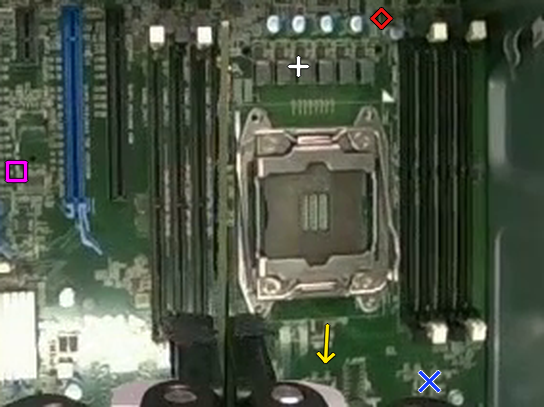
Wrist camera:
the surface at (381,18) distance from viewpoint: 375 mm.
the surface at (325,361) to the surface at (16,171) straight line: 179 mm.
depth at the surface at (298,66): 363 mm.
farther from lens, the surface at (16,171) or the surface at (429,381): The surface at (429,381).
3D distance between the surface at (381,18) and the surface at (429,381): 186 mm.
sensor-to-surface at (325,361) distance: 394 mm.
